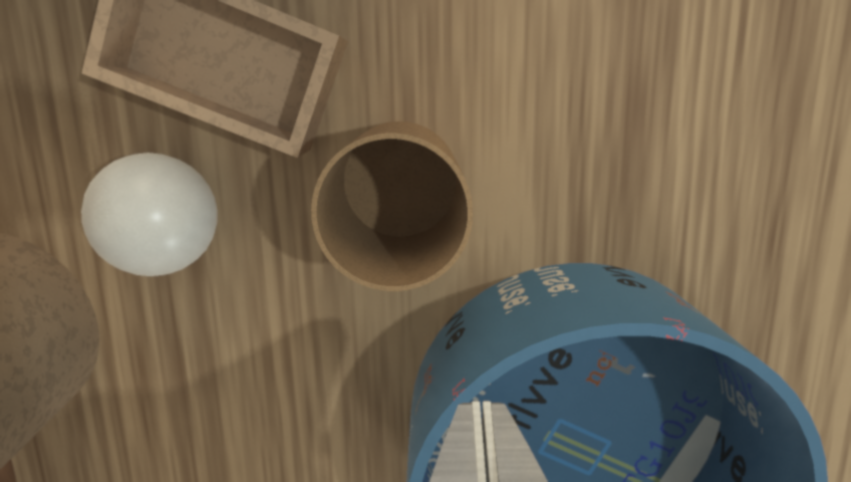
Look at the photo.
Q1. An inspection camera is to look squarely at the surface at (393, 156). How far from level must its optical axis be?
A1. 90 deg.

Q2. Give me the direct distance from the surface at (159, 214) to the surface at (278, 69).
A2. 2.6 inches.

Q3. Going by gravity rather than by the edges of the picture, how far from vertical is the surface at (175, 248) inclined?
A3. 42 deg.

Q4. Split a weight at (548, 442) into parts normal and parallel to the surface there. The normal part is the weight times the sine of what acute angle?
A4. 90 deg.

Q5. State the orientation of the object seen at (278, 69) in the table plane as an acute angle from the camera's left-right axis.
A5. 22 deg.

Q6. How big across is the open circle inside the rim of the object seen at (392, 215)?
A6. 1.7 inches.

